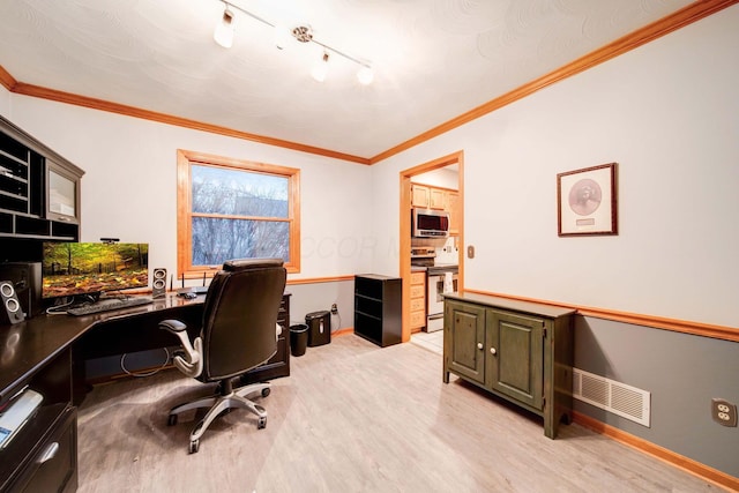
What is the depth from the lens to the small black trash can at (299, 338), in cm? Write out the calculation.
Edges: (298, 323), (298, 357)
Actual span across the view ≈ 38.4 cm
Apparent span = 357 - 323 = 34 px
Focal length ≈ 280 px
Depth = focal length × actual span / apparent span = 280 × 38.4 / 34 = 316.2 cm
